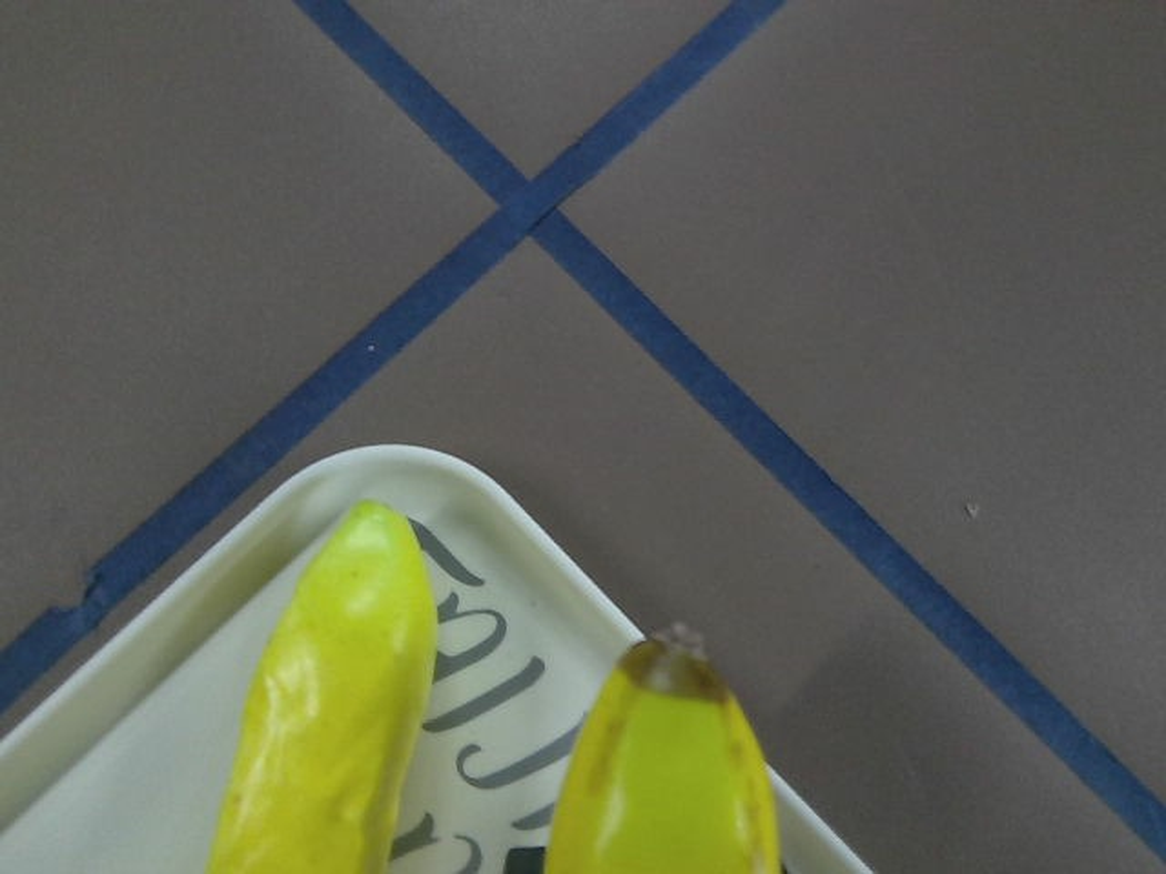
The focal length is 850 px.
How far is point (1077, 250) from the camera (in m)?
0.217
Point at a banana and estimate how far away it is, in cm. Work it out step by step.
Location: (337, 696)
Edges: (253, 678), (421, 720)
Apparent size = sqrt((421 - 253)^2 + (720 - 678)^2) = 173 px
Actual size ≈ 3.3 cm
Distance from the camera = focal length * actual size / apparent size = 850 * 3.3 / 173 = 16.2 cm
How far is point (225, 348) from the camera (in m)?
0.201
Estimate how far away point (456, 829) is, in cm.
18.2
